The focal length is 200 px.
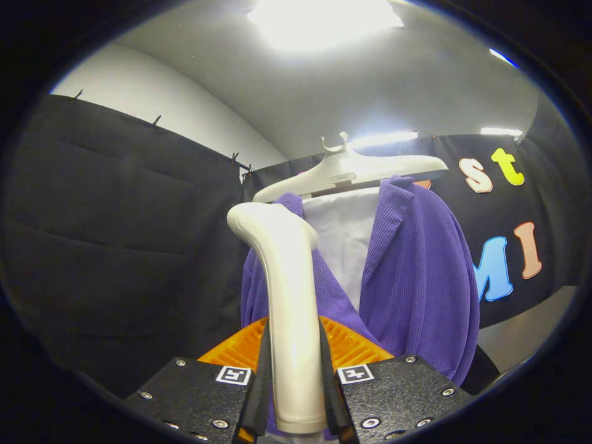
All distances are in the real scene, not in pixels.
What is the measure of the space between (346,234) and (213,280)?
0.658 m

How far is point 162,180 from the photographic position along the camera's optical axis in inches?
24.19

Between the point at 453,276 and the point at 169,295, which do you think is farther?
the point at 169,295

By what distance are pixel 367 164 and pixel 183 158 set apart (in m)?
0.754

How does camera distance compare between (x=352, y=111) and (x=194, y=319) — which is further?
(x=352, y=111)

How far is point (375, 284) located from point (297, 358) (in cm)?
19.3

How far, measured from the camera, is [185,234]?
0.673 m

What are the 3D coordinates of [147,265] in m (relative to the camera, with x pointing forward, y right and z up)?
(0.501, -0.489, -0.163)

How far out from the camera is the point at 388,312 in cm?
21.3

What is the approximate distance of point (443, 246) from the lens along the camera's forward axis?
8.66 inches

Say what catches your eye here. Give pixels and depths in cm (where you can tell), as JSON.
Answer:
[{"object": "garment steamer", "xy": [287, 296], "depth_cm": 11.5}, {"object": "white plastic hanger", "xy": [352, 169]}, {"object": "plain white cloth panel", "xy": [343, 240], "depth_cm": 28.7}, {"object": "ribbed purple knit jacket", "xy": [423, 271], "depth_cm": 21.0}]

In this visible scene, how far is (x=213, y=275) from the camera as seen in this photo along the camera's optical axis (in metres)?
0.741

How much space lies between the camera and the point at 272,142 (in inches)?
88.01

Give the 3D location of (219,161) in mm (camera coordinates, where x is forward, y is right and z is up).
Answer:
(925, -390, 359)

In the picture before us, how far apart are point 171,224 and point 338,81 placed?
1.835 metres

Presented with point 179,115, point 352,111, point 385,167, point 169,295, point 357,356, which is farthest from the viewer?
point 352,111

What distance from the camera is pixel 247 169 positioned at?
1.156 meters

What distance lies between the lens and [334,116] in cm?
180.1
